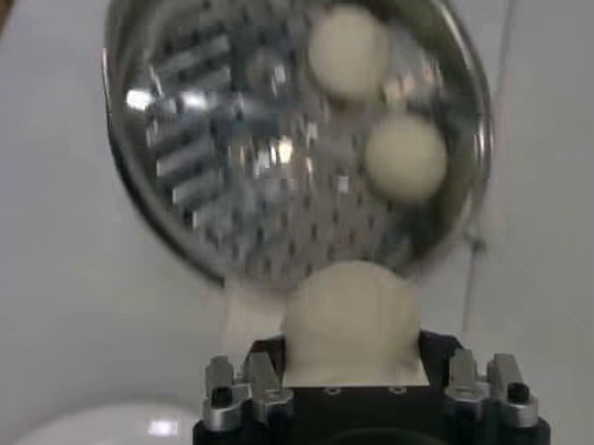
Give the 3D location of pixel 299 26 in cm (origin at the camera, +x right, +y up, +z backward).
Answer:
(0.3, 17.3, -40.7)

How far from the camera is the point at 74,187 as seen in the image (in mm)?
468

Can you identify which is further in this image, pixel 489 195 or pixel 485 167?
pixel 489 195

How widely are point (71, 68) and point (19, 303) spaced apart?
9.44 inches

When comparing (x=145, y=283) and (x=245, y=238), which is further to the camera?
(x=145, y=283)

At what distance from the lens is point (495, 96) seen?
664 mm

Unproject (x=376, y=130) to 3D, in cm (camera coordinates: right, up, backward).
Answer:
(7.1, 8.1, -39.8)

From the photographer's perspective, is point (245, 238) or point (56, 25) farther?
point (56, 25)

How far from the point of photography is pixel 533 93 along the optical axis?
0.607 meters

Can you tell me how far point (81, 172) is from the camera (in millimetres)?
472

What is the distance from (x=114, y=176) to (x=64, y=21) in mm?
169

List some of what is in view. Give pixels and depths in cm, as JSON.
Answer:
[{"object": "steamer", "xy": [209, 189], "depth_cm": 35.8}]

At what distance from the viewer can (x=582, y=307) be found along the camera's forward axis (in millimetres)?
447

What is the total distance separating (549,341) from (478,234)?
188 mm

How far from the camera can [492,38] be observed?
678mm

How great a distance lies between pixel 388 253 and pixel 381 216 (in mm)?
35

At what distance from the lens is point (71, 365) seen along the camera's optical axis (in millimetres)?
441

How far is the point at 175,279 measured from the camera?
0.484 metres
